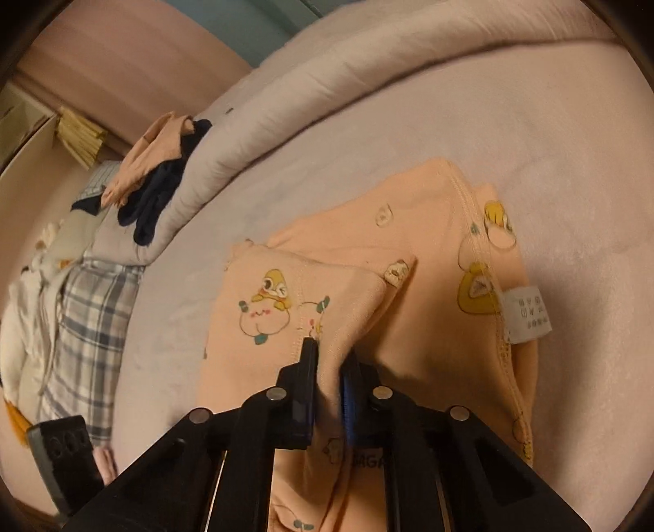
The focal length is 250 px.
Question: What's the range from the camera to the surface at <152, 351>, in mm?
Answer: About 334 mm

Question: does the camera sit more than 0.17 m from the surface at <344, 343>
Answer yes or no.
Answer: No

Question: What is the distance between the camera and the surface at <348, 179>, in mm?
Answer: About 184 mm

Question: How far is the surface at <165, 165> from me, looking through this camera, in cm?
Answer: About 37.3 cm

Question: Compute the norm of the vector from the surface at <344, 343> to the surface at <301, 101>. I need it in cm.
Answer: About 27.0 cm

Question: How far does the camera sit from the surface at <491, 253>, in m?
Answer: About 0.091 m

